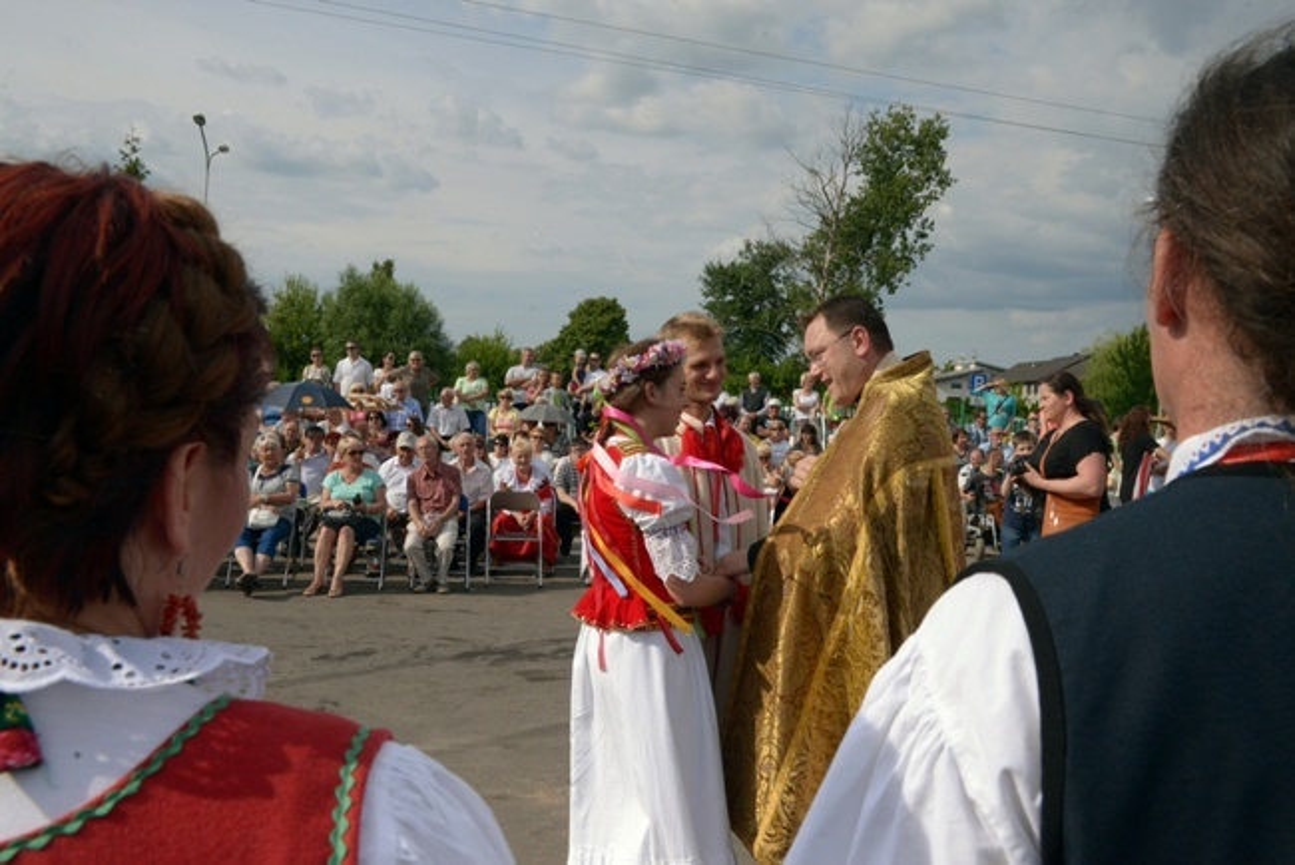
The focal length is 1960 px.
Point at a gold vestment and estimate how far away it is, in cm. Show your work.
Position in the image: (837, 600)
Edges: (742, 840), (929, 357)
Apparent size = √((929 - 742)² + (840 - 357)²) = 518 px
True size ≈ 125.8 cm
Depth = focal length × true size / apparent size = 1960 × 125.8 / 518 = 476.0 cm
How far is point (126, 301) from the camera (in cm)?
273.3
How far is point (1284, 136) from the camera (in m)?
2.797
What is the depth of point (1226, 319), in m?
2.833
